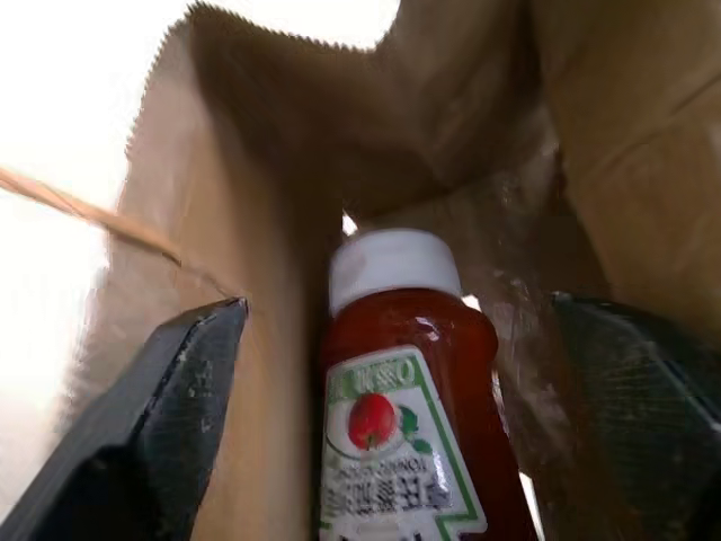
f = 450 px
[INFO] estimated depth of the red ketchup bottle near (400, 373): 11cm
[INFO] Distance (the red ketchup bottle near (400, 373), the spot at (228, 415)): 4cm
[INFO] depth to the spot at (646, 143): 8cm
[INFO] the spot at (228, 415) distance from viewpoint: 9cm
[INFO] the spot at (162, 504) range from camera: 6cm
